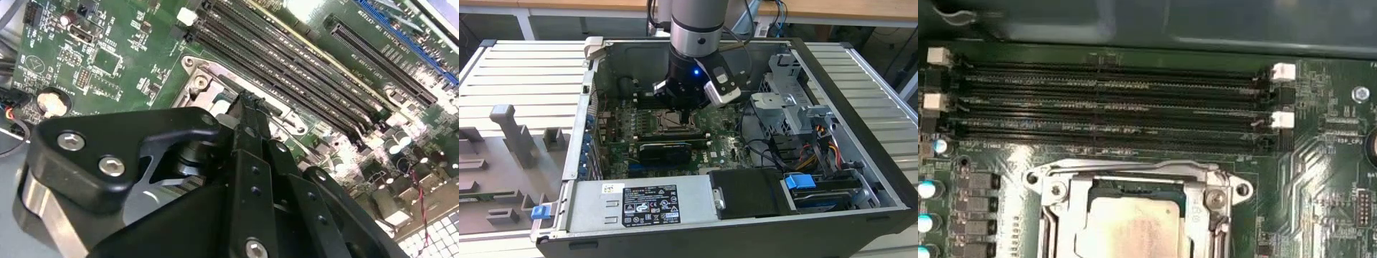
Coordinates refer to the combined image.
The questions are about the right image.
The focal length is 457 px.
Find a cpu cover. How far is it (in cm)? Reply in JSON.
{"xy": [1208, 241], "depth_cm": 19.5}
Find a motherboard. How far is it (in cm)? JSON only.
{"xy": [1318, 195], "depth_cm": 20.2}
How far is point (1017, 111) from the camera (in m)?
0.206
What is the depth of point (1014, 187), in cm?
20.4
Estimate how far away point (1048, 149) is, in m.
0.206
